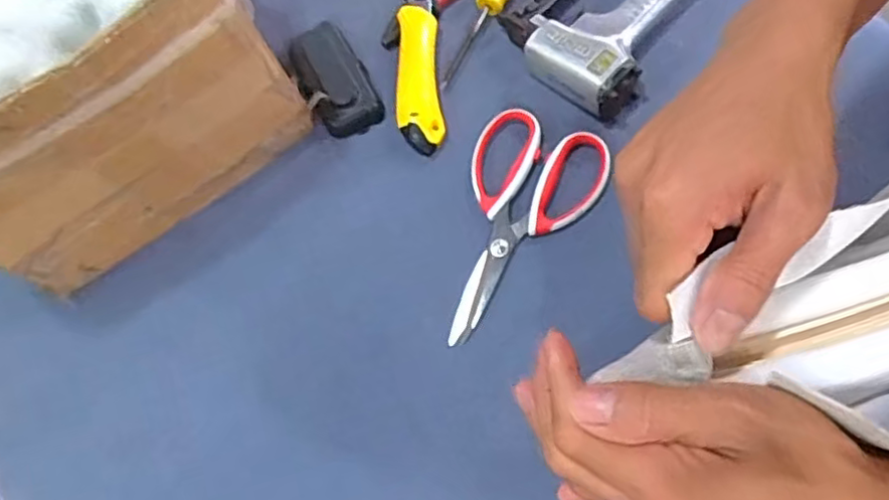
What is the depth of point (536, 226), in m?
0.511
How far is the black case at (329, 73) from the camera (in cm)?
57.1
